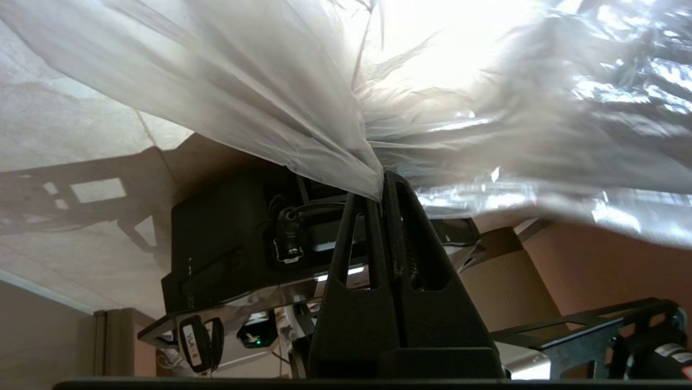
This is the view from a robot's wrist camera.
Q: distance camera the point at [136, 121]
Report lengths in cm. Number only.
A: 45.9
Q: distance camera the point at [593, 235]
Report lengths in cm. Number only.
A: 114.4
Q: distance camera the point at [140, 178]
Report lengths in cm. Number only.
A: 55.1
Q: distance camera the point at [114, 243]
Report lengths in cm. Number only.
A: 69.0
Q: distance camera the point at [275, 180]
Report lengths in cm. Number only.
A: 51.6
Q: distance camera the point at [135, 182]
Report lengths in cm. Number only.
A: 55.8
